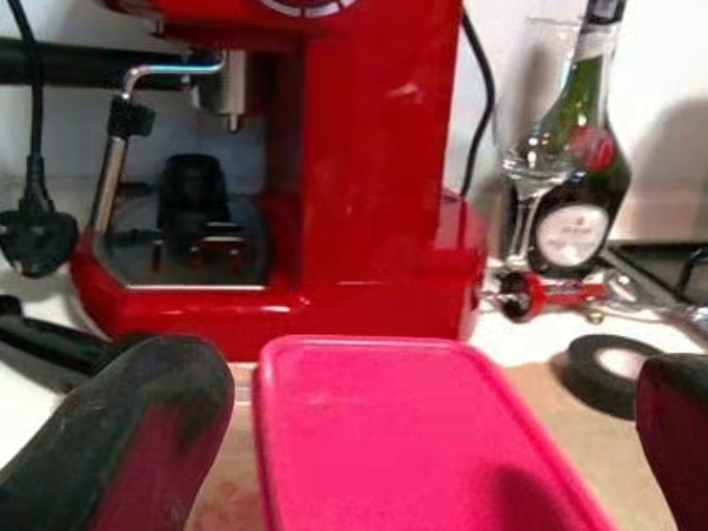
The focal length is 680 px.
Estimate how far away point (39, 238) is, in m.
0.41
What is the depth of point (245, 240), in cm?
47.5
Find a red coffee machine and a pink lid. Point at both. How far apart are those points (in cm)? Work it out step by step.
Red coffee machine: pixel (304, 109), depth ≈ 35.9 cm
Pink lid: pixel (427, 506), depth ≈ 12.9 cm
Offset across the image ≈ 15.1 cm
Depth offset = 35.9 − 12.9 = 23.0 cm
Straight-line distance = √(offset across the image² + depth offset²) = √(15.1² + 23.0²) = 27.5 cm
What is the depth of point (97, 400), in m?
0.07
